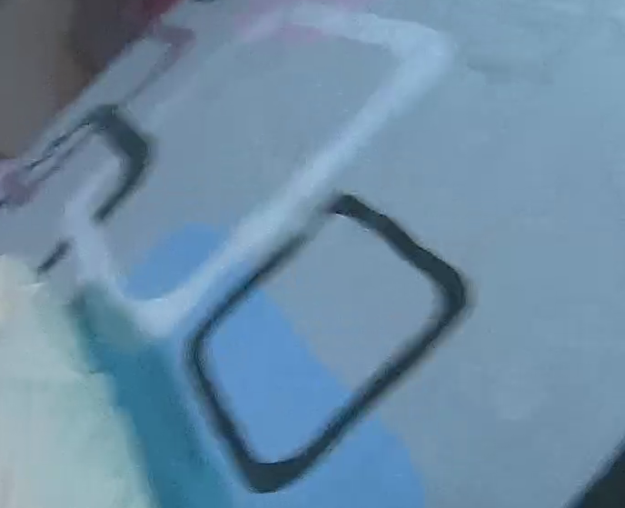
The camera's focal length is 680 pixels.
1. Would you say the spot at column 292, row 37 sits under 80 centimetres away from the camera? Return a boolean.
true
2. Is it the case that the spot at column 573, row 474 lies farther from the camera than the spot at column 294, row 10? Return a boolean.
false
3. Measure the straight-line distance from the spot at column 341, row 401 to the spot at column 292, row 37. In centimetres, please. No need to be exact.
~33 centimetres
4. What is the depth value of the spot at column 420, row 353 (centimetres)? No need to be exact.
~23 centimetres
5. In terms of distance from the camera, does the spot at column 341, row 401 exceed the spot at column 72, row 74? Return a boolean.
false
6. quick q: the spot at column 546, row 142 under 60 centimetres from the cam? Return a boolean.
true
